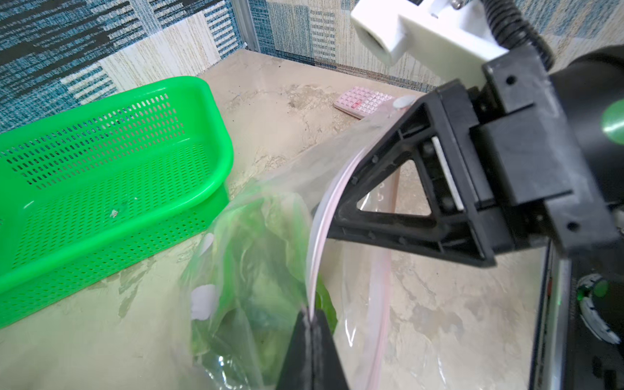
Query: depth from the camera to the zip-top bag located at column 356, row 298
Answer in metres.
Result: It's about 0.262 m away.
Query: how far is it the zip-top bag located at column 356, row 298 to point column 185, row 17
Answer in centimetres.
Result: They're about 65.0 cm apart.
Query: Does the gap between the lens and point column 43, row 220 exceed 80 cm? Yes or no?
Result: No
